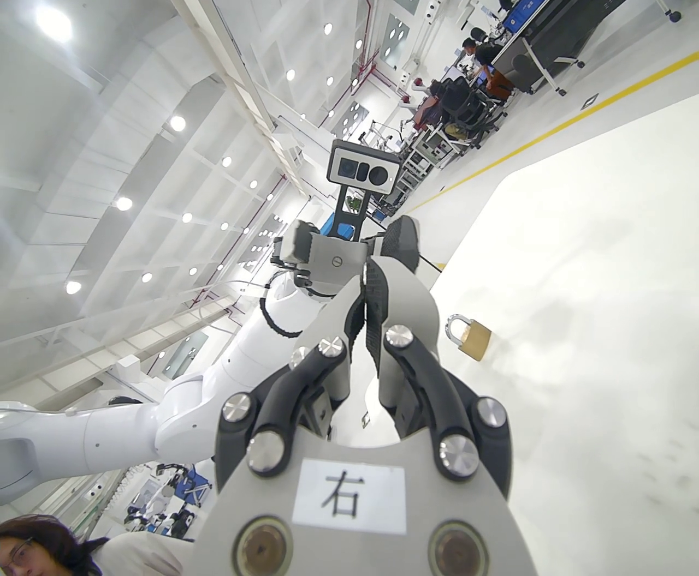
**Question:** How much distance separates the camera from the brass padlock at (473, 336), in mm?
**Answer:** 337

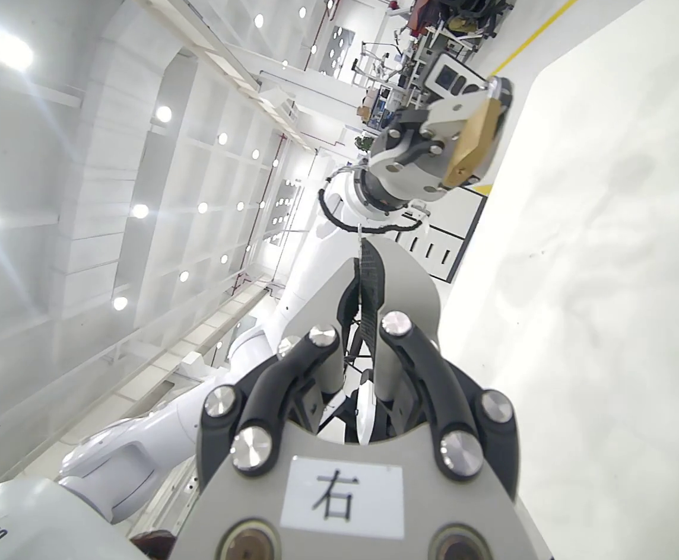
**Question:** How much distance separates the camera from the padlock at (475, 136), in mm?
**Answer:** 147

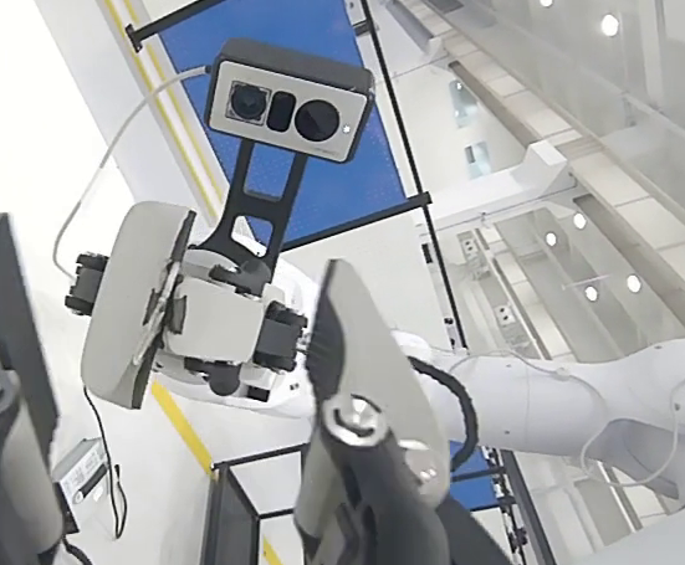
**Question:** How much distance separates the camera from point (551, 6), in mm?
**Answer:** 7001

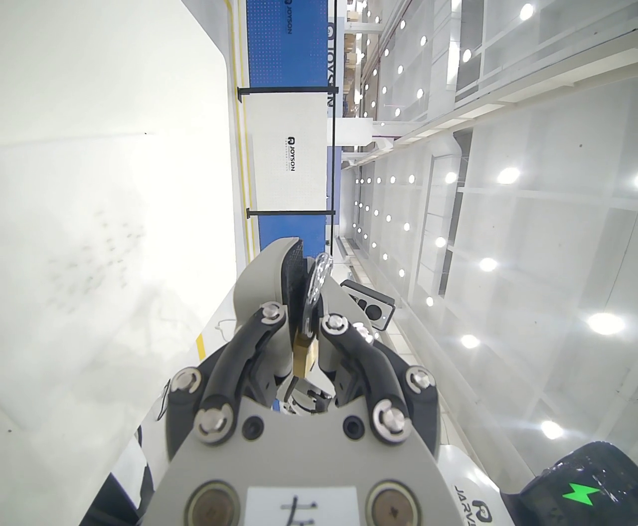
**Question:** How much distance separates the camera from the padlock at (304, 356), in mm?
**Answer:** 112

